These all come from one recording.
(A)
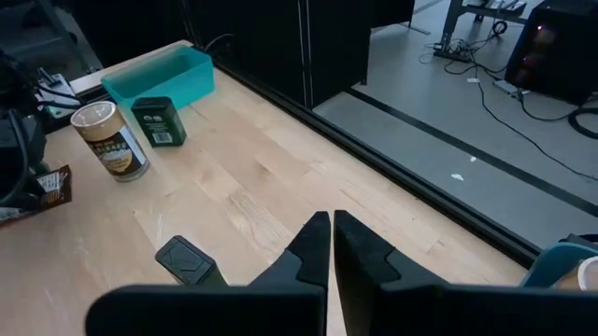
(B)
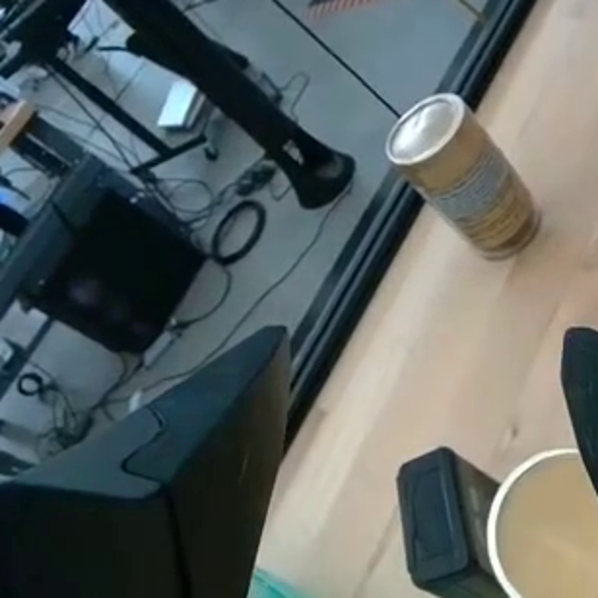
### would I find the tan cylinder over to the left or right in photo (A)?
left

